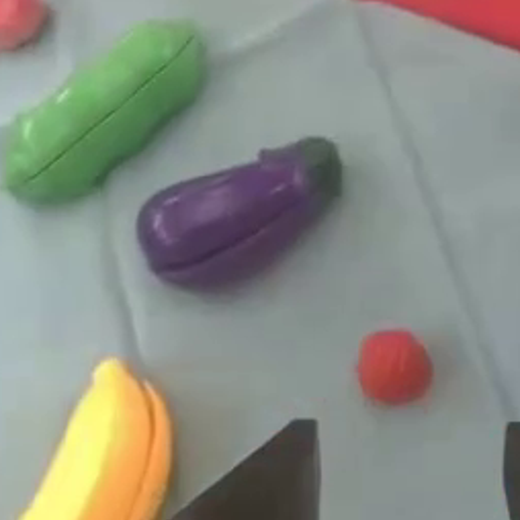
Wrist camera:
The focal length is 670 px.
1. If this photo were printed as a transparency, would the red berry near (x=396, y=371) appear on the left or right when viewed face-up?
right
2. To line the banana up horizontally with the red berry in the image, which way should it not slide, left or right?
left
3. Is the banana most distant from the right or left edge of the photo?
right
